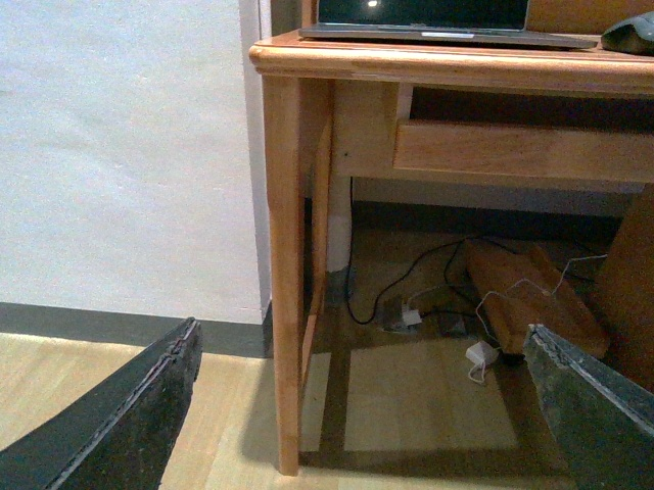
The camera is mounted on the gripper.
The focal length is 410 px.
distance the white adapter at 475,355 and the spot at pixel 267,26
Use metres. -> 0.815 m
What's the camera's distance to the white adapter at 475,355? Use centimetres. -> 94.7 cm
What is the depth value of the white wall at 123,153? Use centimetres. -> 74.0 cm
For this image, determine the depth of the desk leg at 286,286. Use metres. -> 0.531 m
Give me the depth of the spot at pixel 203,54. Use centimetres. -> 64.5 cm
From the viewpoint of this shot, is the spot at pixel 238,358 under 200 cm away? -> yes
